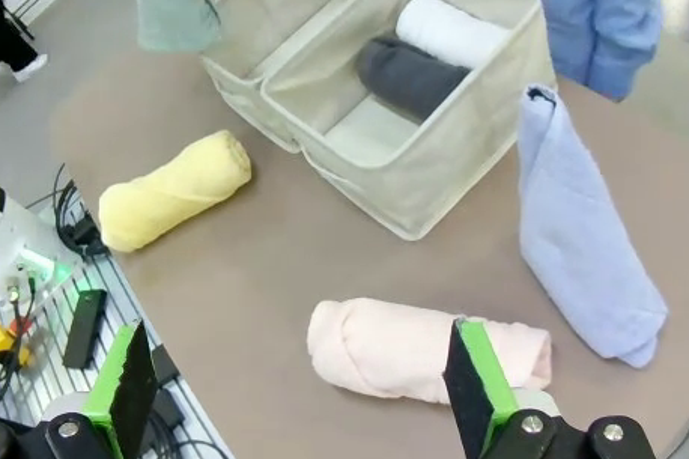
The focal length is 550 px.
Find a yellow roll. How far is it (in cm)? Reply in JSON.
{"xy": [170, 191], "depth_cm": 71.1}
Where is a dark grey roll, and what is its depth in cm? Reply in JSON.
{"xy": [406, 74], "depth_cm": 63.4}
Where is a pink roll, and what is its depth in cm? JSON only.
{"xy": [423, 346], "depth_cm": 45.1}
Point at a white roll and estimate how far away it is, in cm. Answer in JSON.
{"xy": [452, 29], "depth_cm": 61.0}
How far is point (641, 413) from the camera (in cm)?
39.5
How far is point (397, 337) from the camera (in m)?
0.464
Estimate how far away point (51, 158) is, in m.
2.690
